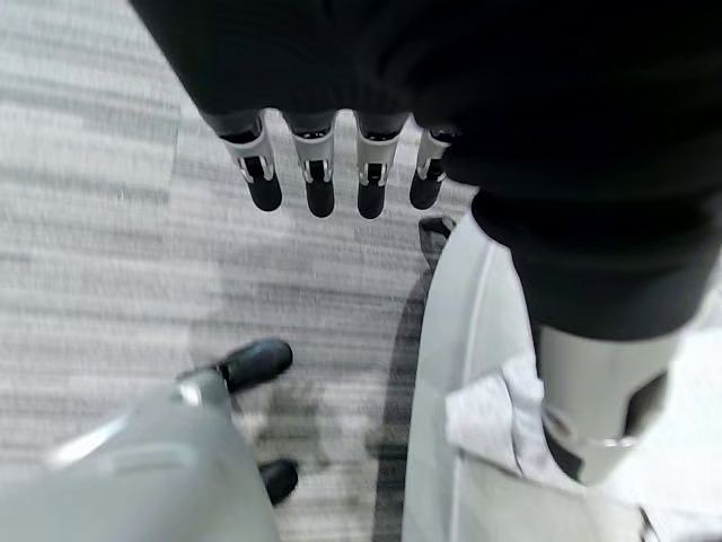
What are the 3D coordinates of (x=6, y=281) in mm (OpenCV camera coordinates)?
(-542, -16, 521)

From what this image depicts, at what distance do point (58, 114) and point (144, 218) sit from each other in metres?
0.204

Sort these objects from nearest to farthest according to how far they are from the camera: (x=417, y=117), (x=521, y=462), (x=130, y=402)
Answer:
1. (x=417, y=117)
2. (x=521, y=462)
3. (x=130, y=402)

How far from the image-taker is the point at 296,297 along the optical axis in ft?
2.072

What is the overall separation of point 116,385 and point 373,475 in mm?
461

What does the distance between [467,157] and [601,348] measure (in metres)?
0.051

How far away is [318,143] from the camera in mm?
153

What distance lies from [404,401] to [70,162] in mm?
689

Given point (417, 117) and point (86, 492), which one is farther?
point (86, 492)

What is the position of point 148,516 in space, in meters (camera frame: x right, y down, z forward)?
(-0.104, 0.106, 0.166)

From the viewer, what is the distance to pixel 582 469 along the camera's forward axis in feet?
0.383

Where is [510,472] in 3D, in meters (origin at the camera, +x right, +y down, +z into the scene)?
(0.116, 0.149, 0.292)

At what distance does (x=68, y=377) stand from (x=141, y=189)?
313mm

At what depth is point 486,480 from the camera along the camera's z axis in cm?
30.2

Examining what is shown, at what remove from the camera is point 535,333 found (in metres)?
0.087

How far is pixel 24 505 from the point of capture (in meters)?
0.156

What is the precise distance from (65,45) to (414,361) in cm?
79.6

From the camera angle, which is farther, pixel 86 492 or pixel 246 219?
pixel 246 219

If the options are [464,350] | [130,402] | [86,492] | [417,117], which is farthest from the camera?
[130,402]

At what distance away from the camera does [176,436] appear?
251 mm

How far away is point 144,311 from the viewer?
56.8 centimetres

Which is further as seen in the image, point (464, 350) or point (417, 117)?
point (464, 350)

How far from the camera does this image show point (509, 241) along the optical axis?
6.0cm
